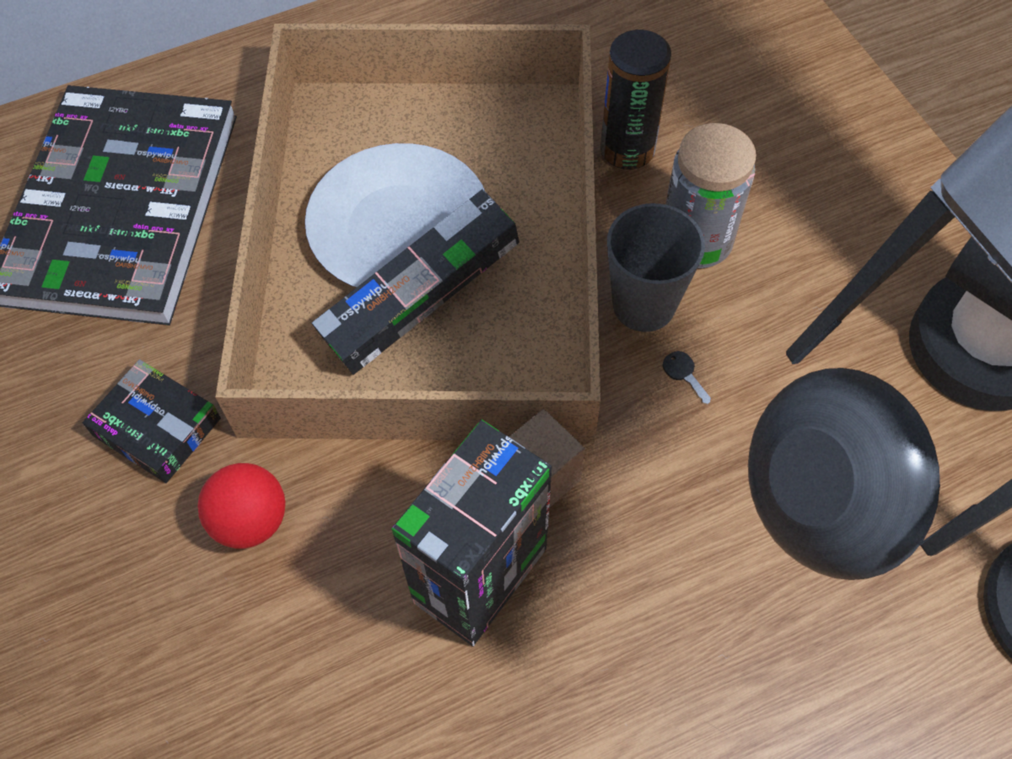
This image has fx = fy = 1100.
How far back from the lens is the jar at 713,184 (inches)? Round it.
35 in
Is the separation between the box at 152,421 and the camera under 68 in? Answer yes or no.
yes
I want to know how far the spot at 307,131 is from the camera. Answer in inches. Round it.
42 in
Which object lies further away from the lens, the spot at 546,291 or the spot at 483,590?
the spot at 546,291
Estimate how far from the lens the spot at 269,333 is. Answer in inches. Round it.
38 in
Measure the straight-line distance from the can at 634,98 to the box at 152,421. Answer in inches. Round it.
19 in
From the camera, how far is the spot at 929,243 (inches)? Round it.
40 in
